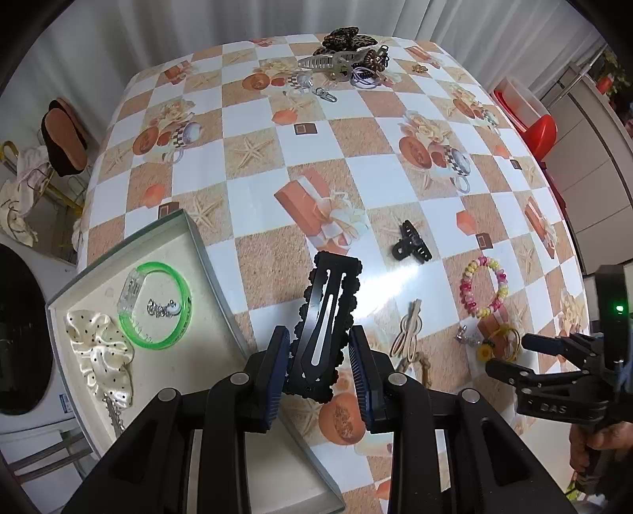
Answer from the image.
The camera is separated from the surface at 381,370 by 81 mm.
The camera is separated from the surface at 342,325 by 122 mm.
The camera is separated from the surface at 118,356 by 141 mm.
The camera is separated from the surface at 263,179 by 227 mm.
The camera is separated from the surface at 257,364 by 86 mm.
